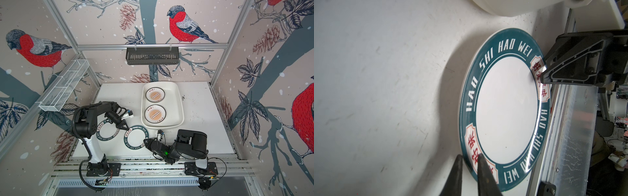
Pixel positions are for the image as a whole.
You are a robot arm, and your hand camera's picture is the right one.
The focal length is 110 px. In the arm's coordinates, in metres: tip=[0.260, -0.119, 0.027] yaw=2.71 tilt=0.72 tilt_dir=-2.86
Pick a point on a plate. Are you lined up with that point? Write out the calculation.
Plate: pixel (505, 110)
Where the gripper would land if lowered straight down: (467, 158)
Gap right in the image ≈ 0.061 m
Gap up in the image ≈ 0.032 m
Image right, in the arm's axes = (cos(yaw), sin(yaw)) = (cos(2.71), sin(2.71)) = (-0.908, 0.418)
Image up, in the arm's axes = (-sin(yaw), cos(yaw)) = (-0.418, -0.908)
Move = gap right · image right + gap up · image up = 0.061 · (-0.908, 0.418) + 0.032 · (-0.418, -0.908) = (-0.069, -0.004) m
Goal = tip + move = (0.260, -0.119) + (-0.069, -0.004) = (0.191, -0.123) m
Distance to move = √((-0.069)² + (-0.004)²) = 0.069 m
Lined up (within 0.02 m)? 0.069 ≥ 0.02, so no
